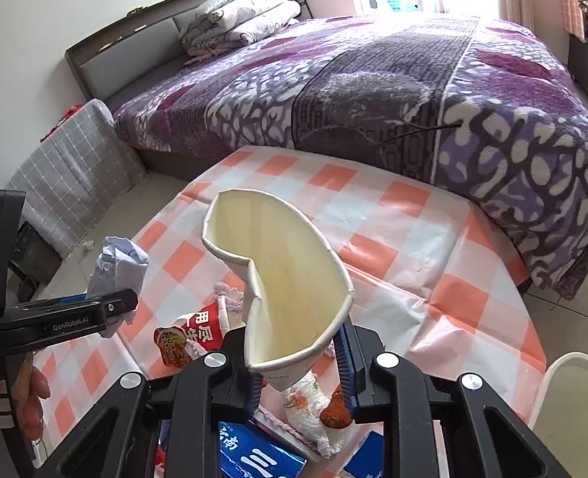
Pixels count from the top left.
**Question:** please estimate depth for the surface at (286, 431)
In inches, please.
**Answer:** Approximately 7.2 inches.

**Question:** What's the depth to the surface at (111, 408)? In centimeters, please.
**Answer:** Somewhere near 5.4 centimeters.

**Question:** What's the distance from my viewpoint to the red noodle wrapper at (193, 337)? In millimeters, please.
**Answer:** Roughly 239 millimeters.

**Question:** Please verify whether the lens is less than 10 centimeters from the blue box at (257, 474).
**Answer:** Nope.

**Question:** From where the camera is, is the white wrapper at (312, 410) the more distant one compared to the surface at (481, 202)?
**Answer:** Nope.

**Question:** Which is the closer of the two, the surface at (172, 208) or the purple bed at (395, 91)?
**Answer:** That would be the purple bed at (395, 91).

